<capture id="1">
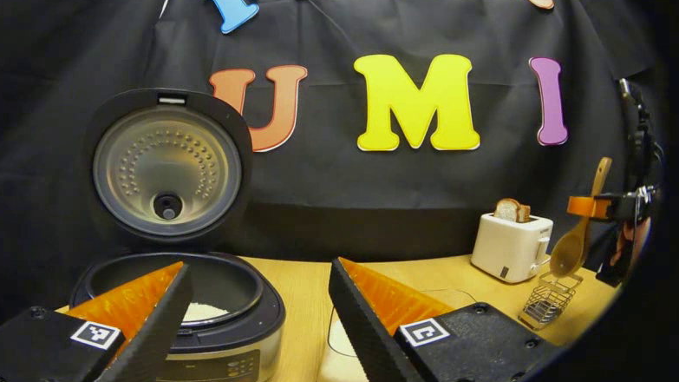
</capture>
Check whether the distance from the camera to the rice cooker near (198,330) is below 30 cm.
Yes.
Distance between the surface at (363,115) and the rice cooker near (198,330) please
64.2 cm.
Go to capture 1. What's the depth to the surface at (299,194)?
72.3 cm.
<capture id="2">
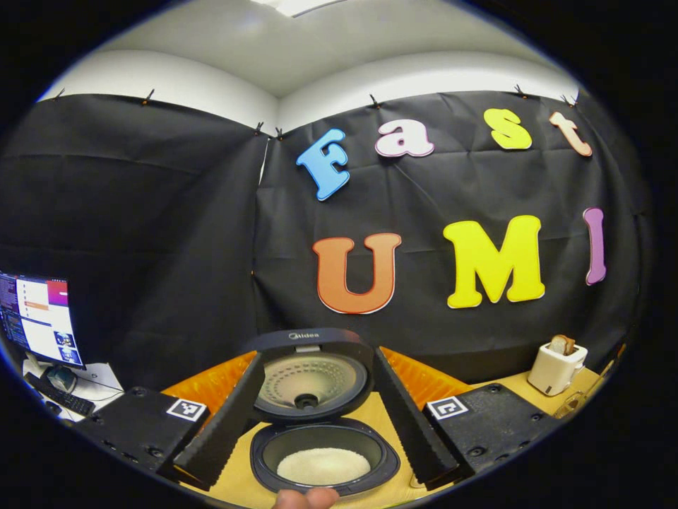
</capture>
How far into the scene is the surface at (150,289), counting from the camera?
57.0 cm.
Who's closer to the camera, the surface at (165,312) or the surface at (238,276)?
The surface at (165,312).
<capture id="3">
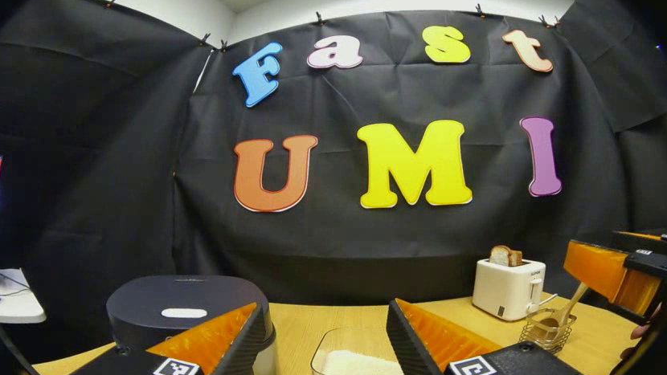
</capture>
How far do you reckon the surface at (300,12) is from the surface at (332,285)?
185.5 cm.
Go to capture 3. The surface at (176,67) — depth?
88.5 cm.
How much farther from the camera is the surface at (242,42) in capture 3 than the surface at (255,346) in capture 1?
84.8 cm.
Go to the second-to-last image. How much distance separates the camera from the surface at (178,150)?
62.0 cm.
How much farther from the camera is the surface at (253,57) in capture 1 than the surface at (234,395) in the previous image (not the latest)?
63.9 cm.
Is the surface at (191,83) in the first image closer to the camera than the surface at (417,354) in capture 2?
No.
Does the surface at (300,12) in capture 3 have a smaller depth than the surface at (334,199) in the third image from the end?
No.
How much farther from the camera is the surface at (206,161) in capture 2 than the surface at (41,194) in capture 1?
29.8 cm.
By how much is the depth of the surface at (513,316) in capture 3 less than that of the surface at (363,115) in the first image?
28.1 cm.
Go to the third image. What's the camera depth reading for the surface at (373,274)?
69.9 cm.
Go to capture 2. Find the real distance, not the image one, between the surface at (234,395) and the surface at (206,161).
97.6 cm.
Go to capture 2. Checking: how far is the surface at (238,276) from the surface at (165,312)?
34.5 cm.
